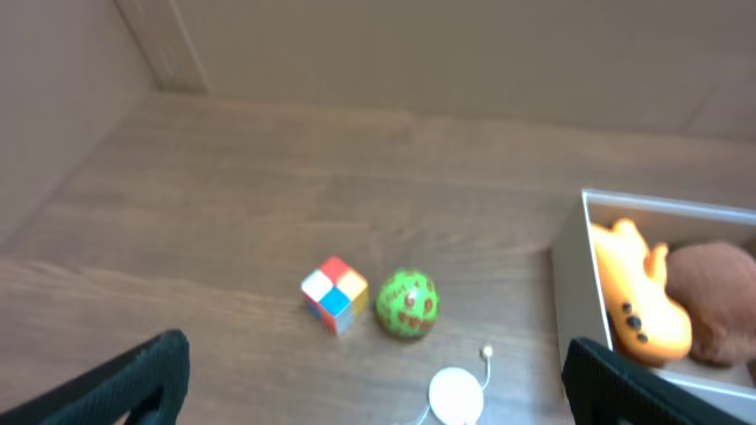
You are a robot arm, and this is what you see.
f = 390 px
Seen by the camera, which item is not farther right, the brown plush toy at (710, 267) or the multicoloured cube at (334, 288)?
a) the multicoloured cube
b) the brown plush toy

a) the multicoloured cube

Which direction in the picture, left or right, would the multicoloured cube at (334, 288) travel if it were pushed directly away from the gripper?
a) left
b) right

a) left

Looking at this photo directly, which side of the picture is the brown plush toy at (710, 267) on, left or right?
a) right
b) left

a) right

